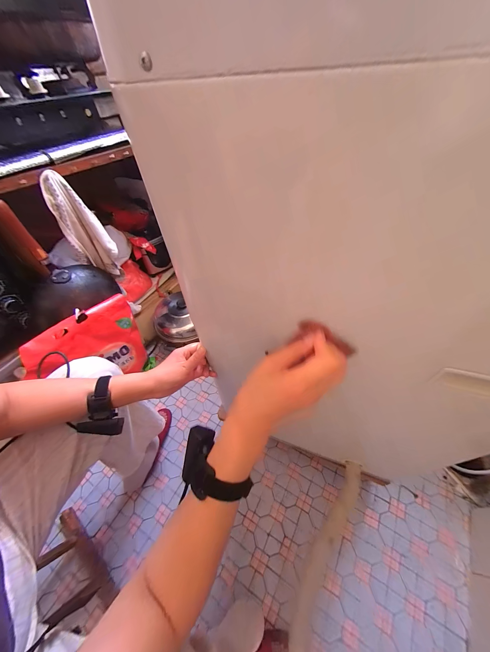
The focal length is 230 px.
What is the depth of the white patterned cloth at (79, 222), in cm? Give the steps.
Opposite edges: (39, 177), (119, 274)
Real size: about 38.1 cm
Apparent size = sqrt((119 - 39)^2 + (274 - 177)^2) = 126 px
Distance = focal length * real size / apparent size = 230 * 38.1 / 126 = 69.5 cm
